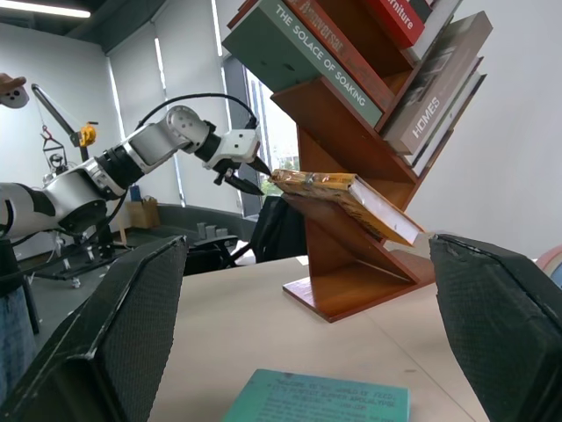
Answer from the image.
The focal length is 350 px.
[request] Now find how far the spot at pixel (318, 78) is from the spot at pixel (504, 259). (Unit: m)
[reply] Looks like 0.359 metres.
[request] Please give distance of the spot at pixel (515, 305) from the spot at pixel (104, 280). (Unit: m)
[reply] It's about 0.081 metres.
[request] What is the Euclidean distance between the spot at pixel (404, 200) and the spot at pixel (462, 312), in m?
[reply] About 0.420 metres apart.
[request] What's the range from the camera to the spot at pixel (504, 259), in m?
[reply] Looks like 0.072 metres.
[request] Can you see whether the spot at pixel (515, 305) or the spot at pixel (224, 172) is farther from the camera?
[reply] The farther one is the spot at pixel (224, 172).
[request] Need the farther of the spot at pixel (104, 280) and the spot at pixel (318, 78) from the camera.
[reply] Farther: the spot at pixel (318, 78)
